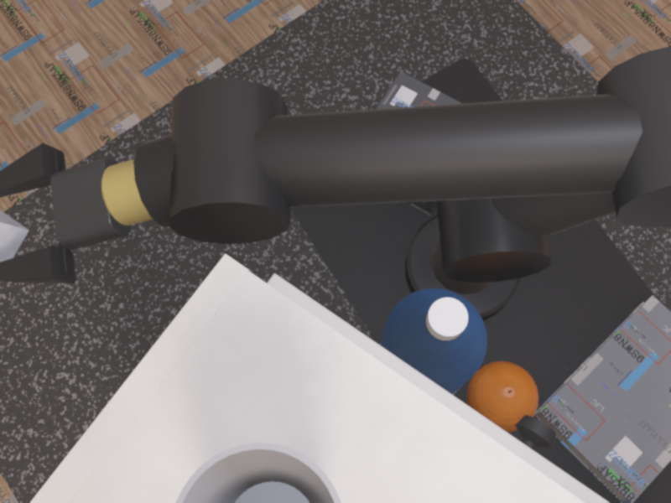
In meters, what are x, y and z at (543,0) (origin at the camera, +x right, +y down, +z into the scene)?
(0.542, -0.653, 2.036)

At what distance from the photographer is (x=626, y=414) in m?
0.85

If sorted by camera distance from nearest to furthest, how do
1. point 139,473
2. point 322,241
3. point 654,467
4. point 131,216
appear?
point 139,473 < point 131,216 < point 654,467 < point 322,241

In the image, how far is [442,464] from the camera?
0.44 m

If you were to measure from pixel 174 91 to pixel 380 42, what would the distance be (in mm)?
1038

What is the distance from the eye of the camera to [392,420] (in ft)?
1.47

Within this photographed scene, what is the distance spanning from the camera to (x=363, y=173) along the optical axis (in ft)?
2.02

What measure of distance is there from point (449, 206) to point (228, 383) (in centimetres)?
33.6

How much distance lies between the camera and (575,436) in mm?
840

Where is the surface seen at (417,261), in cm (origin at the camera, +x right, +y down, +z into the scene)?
(9.3, 1.2, 89.5)

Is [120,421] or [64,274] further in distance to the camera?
[64,274]

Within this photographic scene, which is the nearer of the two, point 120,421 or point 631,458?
point 120,421

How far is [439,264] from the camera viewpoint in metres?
0.85

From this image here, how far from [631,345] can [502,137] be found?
39.3 centimetres

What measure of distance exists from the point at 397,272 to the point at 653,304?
0.29m

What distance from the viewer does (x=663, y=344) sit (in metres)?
0.87

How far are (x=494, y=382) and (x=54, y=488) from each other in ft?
1.65

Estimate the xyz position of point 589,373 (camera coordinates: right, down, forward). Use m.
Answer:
(0.279, 0.134, 0.861)

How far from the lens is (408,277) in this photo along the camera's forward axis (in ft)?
2.94

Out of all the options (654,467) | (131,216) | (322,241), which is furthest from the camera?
(322,241)

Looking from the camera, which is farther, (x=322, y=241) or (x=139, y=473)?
(x=322, y=241)

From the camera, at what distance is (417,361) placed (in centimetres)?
63.6

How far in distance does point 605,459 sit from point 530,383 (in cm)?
11.6
